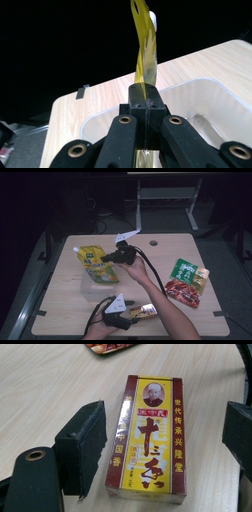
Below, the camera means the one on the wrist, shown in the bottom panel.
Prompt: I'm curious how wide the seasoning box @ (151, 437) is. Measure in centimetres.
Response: Something like 5.6cm.

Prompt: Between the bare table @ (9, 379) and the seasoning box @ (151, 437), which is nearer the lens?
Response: That's the seasoning box.

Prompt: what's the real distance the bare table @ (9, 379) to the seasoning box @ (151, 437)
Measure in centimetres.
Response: 19.8cm or so.

